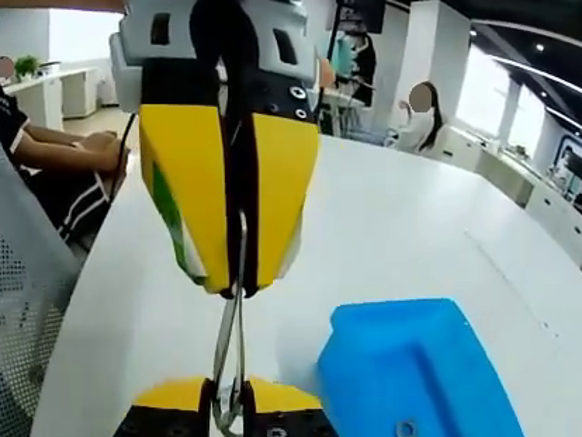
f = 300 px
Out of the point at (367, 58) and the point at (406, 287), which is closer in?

For the point at (367, 58) versus the point at (406, 287), closer to the camera is the point at (406, 287).

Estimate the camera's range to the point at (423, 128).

The distance from the camera to the point at (423, 128) is 197.5 centimetres.

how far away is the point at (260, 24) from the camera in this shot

The point at (260, 24) has a depth from the camera of 10.1 centimetres.

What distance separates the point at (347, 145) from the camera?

The camera's distance to the point at (347, 145) comes out to 78.5 centimetres.

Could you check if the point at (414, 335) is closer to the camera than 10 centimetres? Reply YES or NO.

NO

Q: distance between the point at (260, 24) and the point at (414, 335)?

The segment joining the point at (260, 24) and the point at (414, 335) has a length of 24.0 centimetres.

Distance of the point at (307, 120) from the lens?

The camera depth at the point at (307, 120) is 8.9 centimetres.

